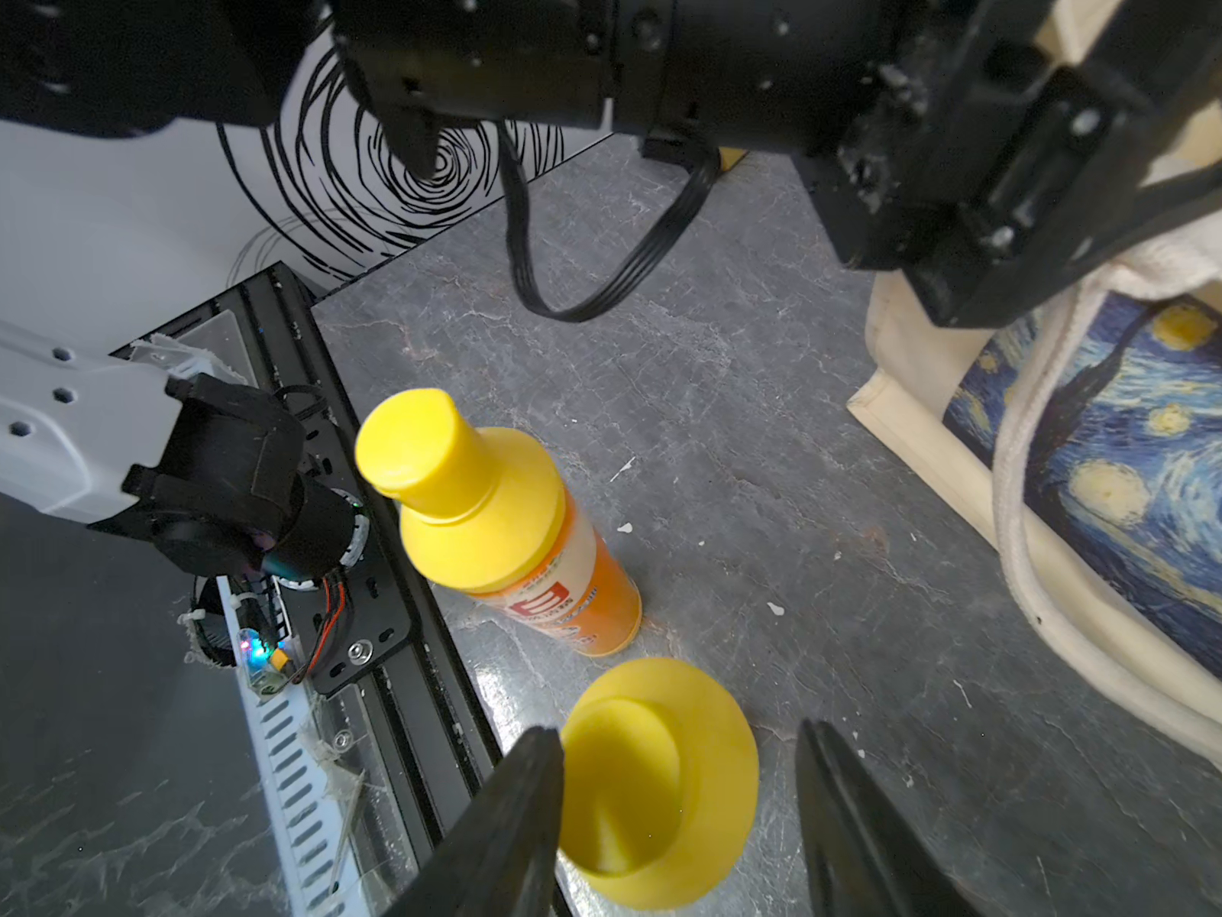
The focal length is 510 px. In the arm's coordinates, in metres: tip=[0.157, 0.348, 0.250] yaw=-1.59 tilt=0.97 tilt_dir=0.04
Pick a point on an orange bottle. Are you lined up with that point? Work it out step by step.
Orange bottle: pixel (498, 536)
Going straight down, the gripper lands at: (719, 755)
Error right in the image ≈ -0.060 m
Error up in the image ≈ 0.054 m
Image right, in the arm's axes = (cos(yaw), sin(yaw)) = (cos(-1.59), sin(-1.59)) = (-0.019, -1.000)
Image up, in the arm's axes = (-sin(yaw), cos(yaw)) = (1.000, -0.019)
Move = error right · image right + error up · image up = -0.060 · (-0.019, -1.000) + 0.054 · (1.000, -0.019) = (0.055, 0.059) m
Goal = tip + move = (0.157, 0.348) + (0.055, 0.059) = (0.212, 0.407) m
Length of the move = √(0.055² + 0.059²) = 0.081 m
Lined up (within 0.02 m)? 0.081 ≥ 0.02, so no
